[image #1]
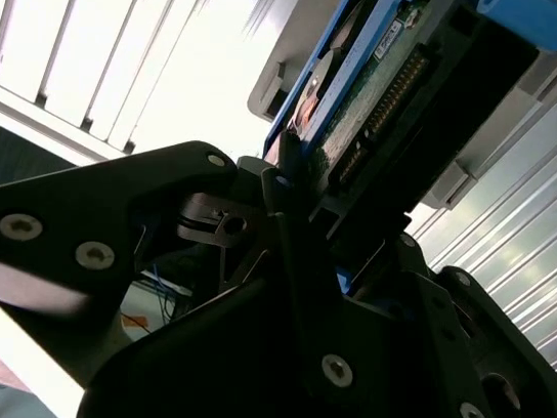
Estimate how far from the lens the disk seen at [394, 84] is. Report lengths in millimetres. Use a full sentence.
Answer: The distance between the camera and the disk seen at [394, 84] comes out to 103 millimetres.
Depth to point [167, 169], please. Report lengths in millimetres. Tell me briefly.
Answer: The scene depth at point [167, 169] is 101 millimetres.
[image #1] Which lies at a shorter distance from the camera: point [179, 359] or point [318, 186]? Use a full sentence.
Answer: When point [179, 359] and point [318, 186] are compared by distance to the camera, the closer is point [179, 359].
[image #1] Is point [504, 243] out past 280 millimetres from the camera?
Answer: Yes
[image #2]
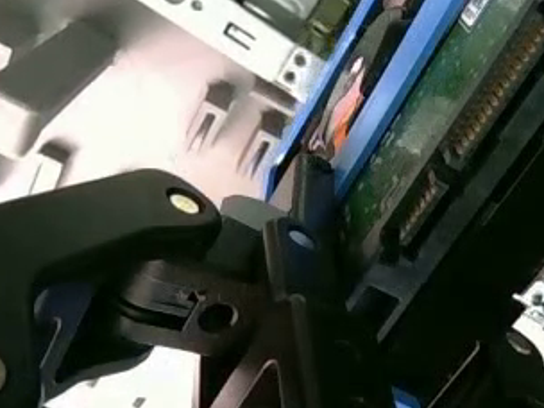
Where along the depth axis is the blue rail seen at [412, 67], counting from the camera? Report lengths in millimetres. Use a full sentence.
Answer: The camera sees the blue rail seen at [412, 67] at a depth of 138 millimetres.
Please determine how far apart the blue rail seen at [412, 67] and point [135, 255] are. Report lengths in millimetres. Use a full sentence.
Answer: Measured point to point, the blue rail seen at [412, 67] and point [135, 255] are 68 millimetres apart.
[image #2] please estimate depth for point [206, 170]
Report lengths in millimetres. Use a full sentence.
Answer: As far as I can tell, point [206, 170] is 461 millimetres from the camera.
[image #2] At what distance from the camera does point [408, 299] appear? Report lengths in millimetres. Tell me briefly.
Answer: The picture puts point [408, 299] at a depth of 117 millimetres.
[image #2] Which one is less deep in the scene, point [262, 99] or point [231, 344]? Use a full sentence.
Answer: Comparing how far point [262, 99] and point [231, 344] are from the camera, the nearer is point [231, 344].
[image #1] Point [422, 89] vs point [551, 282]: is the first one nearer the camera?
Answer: Yes
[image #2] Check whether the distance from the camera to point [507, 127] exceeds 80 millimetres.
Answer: Yes
